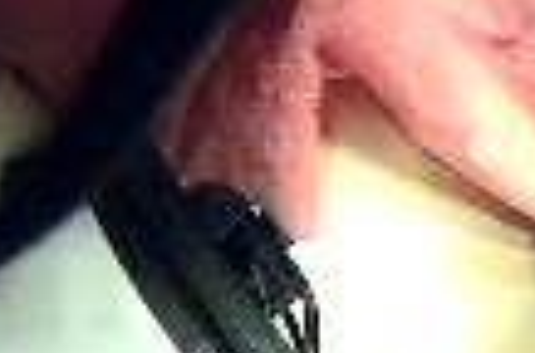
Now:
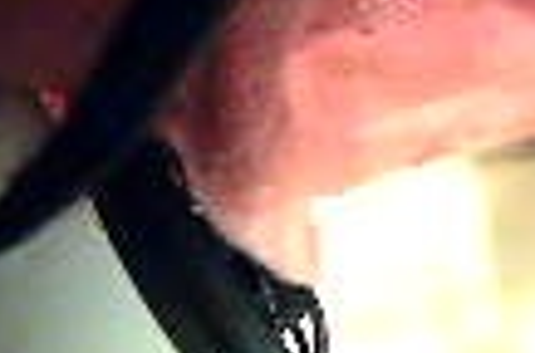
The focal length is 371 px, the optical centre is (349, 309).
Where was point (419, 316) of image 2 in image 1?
[440, 283]
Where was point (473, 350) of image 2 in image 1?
[508, 347]
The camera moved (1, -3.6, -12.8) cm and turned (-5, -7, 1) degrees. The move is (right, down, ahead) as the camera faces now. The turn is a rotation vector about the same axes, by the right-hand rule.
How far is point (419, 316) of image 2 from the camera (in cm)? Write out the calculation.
Match in image 1: (440, 283)
Lens distortion: small
Corrected for the turn = (440, 283) rotated by (5, 7, -1) degrees = (490, 246)
Disparity in x = 490 - 419 = 71 px
Pixels from centre = 490 - 349 = 141 px
Depth = (focal length × move right - pixels from centre × move ahead) / disparity = (371 × 1 - 141 × (-12.8)) / 71 = (371 - (-1804.8)) / 71 = 2175.8 / 71 = 30.6 cm
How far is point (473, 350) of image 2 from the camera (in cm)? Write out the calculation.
Match in image 1: (508, 347)
Lens distortion: too large to triangulate
Depth by eye ≈ 33.8 cm
